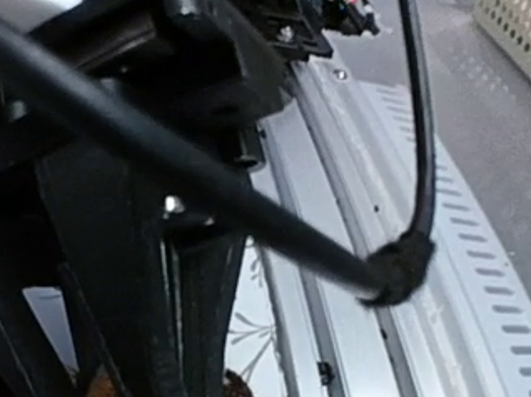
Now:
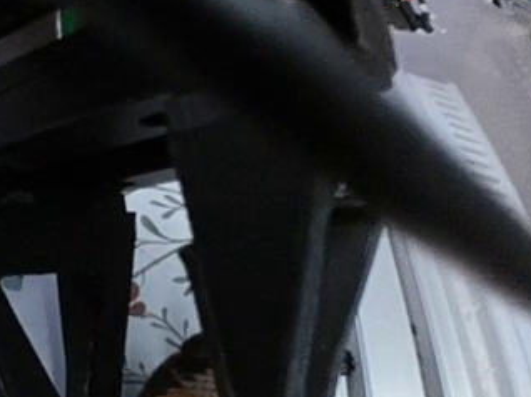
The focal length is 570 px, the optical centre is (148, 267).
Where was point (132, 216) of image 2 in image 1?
hidden
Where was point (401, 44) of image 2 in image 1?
[347, 51]
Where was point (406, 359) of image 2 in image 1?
[379, 365]
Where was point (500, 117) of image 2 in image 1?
[449, 114]
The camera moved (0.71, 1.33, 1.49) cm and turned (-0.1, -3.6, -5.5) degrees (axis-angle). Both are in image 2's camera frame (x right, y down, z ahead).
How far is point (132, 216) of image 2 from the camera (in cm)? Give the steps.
Match in image 1: hidden, so can't triangulate
Depth ≈ 15.7 cm
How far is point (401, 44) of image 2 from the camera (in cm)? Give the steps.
Match in image 1: (347, 51)
Lens distortion: too large to triangulate
Depth ≈ 34.8 cm
